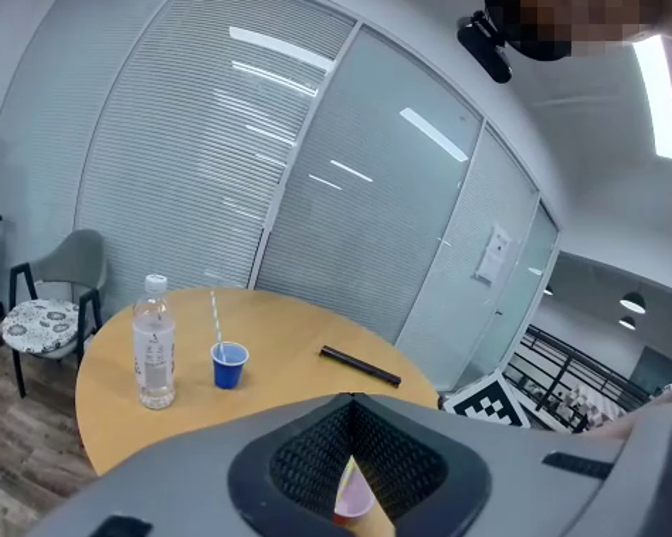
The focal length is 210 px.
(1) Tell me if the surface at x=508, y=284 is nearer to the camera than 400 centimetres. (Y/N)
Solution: Y.
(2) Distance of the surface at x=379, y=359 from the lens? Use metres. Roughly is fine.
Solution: Roughly 0.74 metres.
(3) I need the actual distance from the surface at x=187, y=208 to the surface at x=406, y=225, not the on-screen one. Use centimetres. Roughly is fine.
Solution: Somewhere around 123 centimetres.
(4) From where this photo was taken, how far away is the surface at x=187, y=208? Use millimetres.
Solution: That's 954 millimetres.
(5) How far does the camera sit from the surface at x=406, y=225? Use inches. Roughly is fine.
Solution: 51 inches.
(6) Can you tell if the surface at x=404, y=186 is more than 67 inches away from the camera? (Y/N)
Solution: N.
